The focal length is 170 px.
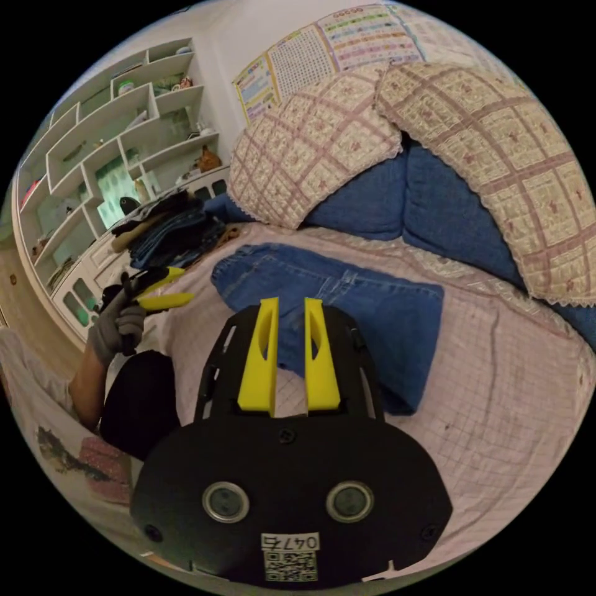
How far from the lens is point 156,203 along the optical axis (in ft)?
1.92

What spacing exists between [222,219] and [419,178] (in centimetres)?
124.6

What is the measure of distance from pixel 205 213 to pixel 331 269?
2.495 feet

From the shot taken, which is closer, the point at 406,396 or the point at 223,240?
the point at 406,396

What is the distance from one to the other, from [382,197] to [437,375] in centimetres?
52.2

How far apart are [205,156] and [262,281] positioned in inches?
76.00

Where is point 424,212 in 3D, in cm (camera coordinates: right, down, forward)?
(35.9, -25.7, 39.1)

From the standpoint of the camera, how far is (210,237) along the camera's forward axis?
0.86 m

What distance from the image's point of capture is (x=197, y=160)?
1362 mm

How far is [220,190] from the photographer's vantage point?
4.849ft

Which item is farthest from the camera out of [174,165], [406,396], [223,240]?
[174,165]

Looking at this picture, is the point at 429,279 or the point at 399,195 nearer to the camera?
the point at 429,279

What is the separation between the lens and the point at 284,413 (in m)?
0.25

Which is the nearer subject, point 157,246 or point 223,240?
point 157,246

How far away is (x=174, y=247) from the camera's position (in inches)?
29.20

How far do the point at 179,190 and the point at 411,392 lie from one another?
1140 mm

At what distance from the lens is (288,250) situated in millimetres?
507

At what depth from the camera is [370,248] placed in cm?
53.4

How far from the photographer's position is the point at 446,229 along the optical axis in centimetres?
34.8

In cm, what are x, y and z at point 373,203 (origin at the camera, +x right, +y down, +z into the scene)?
(23.8, -31.9, 49.1)

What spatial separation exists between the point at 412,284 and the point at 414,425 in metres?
0.25

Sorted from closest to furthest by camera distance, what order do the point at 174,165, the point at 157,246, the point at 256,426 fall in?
1. the point at 256,426
2. the point at 157,246
3. the point at 174,165

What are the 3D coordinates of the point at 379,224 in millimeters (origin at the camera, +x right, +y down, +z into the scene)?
(266, -258, 522)
